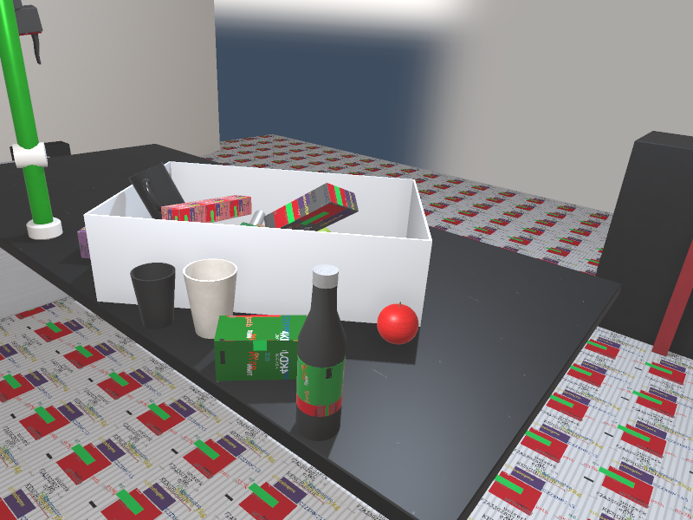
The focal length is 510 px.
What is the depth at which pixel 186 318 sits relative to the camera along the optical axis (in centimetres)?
90.5

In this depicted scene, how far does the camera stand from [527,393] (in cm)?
76.9

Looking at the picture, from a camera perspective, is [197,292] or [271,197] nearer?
[197,292]

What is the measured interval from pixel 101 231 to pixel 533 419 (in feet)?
2.52

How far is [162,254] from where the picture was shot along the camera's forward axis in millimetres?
894

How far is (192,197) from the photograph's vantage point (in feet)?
4.15

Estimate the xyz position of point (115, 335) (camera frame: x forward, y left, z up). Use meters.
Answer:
(2.365, 1.079, -0.354)

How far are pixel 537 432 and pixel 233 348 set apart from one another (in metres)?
1.61

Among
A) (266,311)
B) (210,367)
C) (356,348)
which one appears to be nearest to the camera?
(210,367)

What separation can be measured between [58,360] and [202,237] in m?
1.69

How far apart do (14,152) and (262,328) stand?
75.5 centimetres

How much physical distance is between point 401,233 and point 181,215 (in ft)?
1.85

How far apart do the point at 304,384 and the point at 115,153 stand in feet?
5.50

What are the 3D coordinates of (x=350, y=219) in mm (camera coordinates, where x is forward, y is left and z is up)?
(1269, -10, 101)

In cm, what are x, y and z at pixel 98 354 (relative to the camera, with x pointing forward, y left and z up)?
(222.9, 109.3, -41.4)

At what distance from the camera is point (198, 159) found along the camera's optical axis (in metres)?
1.96

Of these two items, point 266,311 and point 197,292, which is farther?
point 266,311

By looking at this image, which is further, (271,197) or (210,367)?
(271,197)

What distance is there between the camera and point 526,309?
3.324 feet

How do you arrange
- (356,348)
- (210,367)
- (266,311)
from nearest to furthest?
(210,367) → (356,348) → (266,311)

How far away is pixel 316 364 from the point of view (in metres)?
0.61

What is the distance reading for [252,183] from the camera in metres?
1.24

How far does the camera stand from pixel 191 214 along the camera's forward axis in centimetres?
94.2
